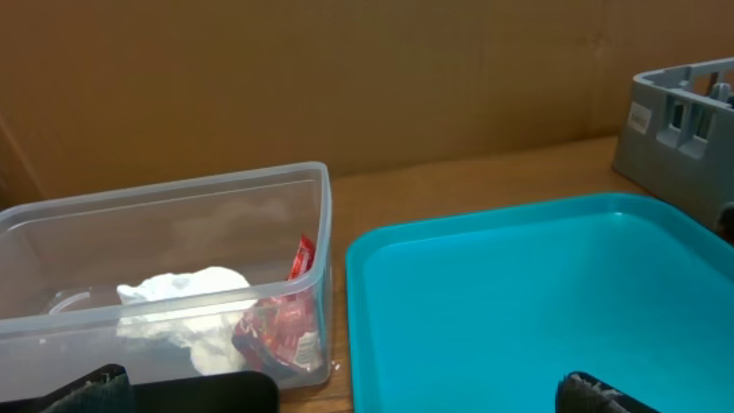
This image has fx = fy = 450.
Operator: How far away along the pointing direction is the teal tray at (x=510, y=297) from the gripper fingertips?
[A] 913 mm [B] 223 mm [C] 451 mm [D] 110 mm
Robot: B
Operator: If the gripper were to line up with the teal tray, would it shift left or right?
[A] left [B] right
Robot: B
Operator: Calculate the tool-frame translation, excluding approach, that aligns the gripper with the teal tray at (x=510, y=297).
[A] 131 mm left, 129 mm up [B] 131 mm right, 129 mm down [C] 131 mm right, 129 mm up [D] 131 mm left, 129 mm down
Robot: B
